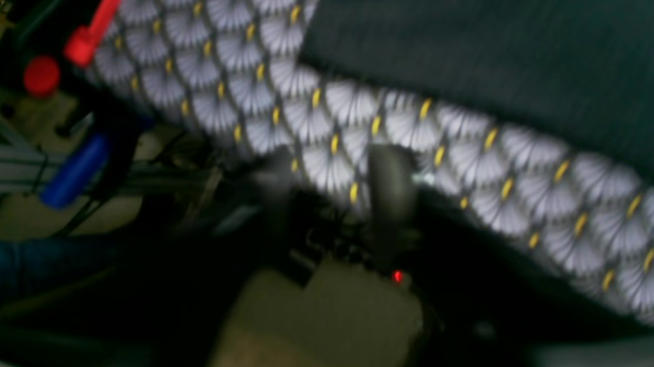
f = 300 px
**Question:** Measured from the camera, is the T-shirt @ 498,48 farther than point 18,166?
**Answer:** no

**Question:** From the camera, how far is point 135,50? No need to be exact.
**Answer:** 20 cm

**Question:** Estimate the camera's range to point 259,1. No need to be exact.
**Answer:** 19 cm

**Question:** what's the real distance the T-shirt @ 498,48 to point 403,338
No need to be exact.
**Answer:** 94 cm

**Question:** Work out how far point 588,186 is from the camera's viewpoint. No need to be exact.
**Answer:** 16 cm

